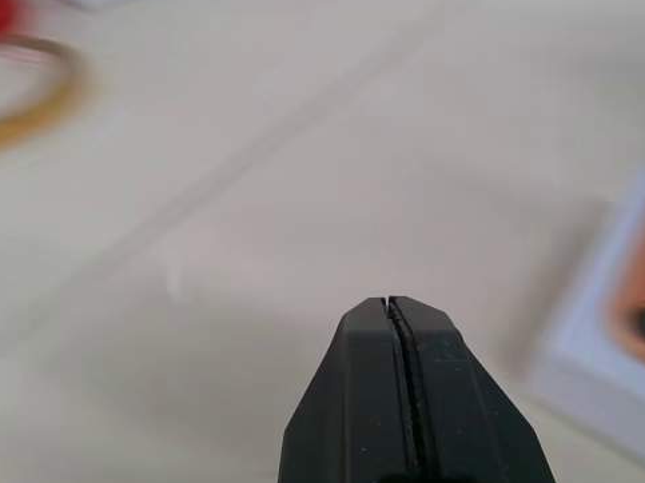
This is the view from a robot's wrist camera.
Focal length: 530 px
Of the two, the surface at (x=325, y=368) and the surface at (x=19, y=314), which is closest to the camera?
the surface at (x=325, y=368)
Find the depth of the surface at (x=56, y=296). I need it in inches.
around 7.4 in
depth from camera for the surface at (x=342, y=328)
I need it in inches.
around 3.2 in
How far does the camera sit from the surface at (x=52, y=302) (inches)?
around 7.3 in
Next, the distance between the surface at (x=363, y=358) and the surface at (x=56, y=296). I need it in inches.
around 6.0 in
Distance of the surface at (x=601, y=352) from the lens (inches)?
around 5.0 in
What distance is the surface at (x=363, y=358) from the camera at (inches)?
around 2.8 in
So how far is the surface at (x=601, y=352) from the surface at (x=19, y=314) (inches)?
around 7.2 in
